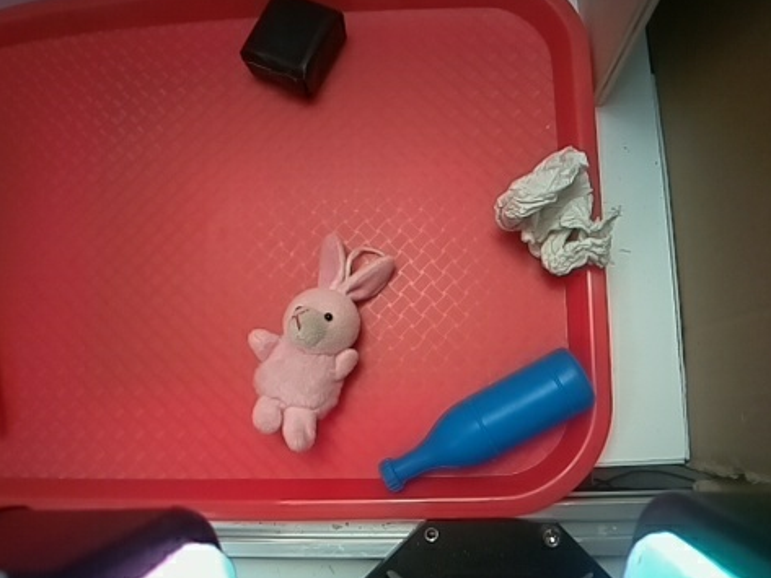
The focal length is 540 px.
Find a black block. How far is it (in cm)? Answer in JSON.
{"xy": [294, 41], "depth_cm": 26.9}
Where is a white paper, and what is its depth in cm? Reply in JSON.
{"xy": [555, 210], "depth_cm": 24.8}
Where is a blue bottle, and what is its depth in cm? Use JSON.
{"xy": [491, 422], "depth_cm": 24.0}
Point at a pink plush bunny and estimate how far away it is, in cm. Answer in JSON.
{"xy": [310, 350], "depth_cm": 24.4}
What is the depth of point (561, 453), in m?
0.25
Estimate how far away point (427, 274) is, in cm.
27.4
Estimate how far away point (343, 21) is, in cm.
27.6
